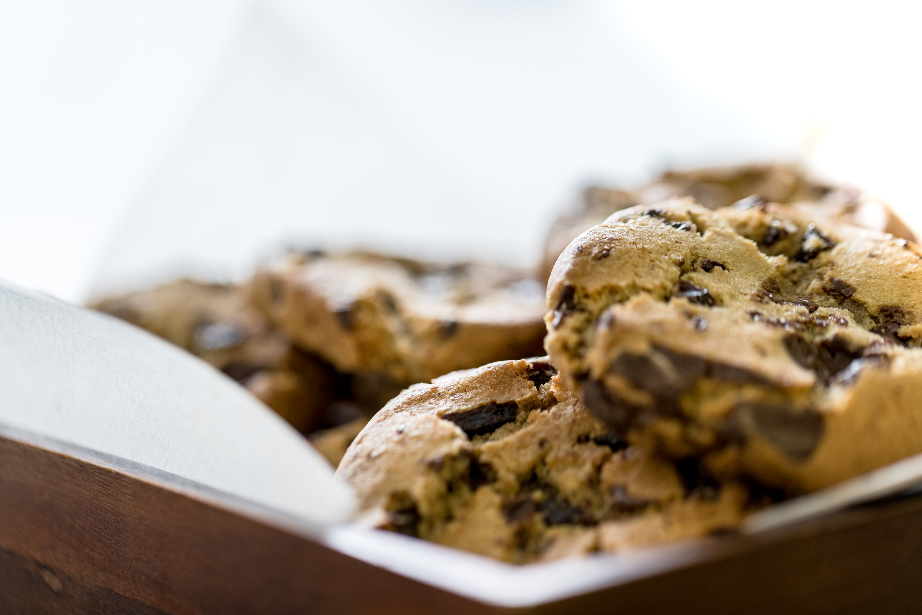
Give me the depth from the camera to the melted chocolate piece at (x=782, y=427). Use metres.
0.139
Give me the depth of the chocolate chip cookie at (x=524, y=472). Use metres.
0.164
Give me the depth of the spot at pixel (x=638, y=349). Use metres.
0.144
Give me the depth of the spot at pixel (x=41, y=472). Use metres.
0.173
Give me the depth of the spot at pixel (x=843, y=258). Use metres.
0.183
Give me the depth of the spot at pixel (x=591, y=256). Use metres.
0.163
